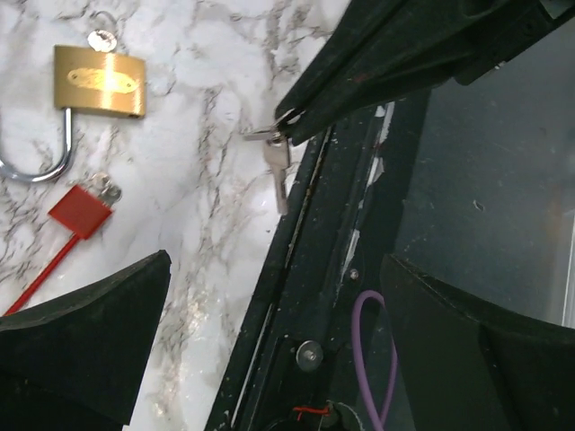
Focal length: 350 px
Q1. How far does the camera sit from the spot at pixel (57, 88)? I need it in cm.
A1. Around 27.1 centimetres

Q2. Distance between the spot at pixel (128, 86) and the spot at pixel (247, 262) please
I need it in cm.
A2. Around 18.6 centimetres

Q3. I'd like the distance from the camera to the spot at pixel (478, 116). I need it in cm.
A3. Around 52.5 centimetres

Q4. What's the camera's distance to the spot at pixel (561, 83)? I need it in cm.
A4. Around 64.3 centimetres

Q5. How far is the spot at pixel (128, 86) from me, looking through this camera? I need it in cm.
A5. Around 29.2 centimetres

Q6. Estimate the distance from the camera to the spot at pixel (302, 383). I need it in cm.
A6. Around 35.1 centimetres

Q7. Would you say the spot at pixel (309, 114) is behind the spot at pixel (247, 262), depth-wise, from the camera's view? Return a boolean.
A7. False

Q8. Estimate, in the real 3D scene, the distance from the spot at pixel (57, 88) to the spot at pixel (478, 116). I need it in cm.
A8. Around 53.2 centimetres

